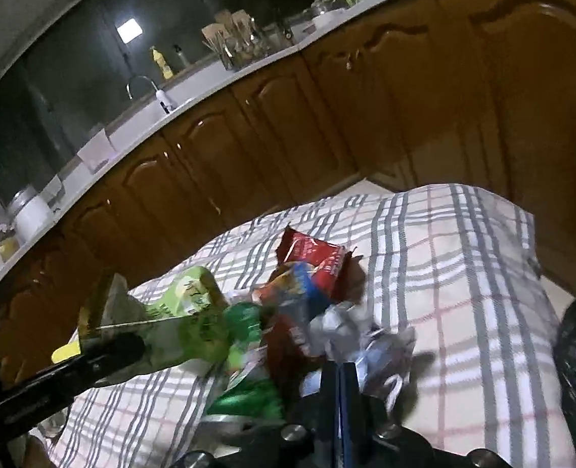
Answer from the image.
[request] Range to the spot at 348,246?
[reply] 0.285 m
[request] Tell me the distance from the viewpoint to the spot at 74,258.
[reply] 1.325 m
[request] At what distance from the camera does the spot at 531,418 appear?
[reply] 0.089 m
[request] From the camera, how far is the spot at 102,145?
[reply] 1.616 m
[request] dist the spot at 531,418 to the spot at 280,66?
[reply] 1.470 m
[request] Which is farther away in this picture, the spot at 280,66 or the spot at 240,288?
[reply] The spot at 280,66
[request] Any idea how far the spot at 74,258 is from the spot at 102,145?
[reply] 0.711 m
